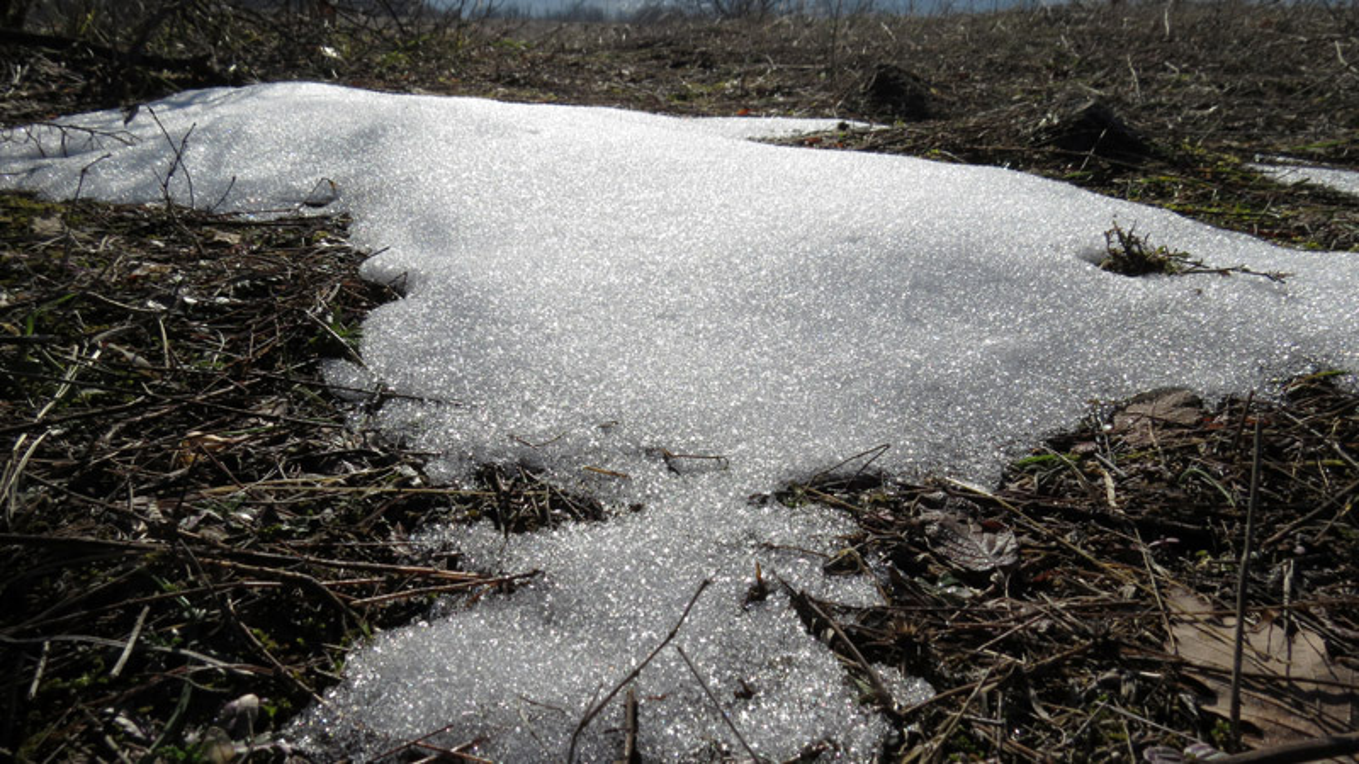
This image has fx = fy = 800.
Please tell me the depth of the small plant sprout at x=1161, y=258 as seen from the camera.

Approximately 31.3 inches.

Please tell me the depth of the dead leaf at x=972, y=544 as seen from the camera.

Approximately 20.8 inches.

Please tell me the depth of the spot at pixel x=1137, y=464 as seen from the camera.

Approximately 22.8 inches.

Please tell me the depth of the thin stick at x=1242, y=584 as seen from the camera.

Approximately 15.4 inches.

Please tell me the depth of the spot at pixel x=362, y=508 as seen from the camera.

Approximately 21.4 inches.

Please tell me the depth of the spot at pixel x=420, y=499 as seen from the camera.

Approximately 22.0 inches.

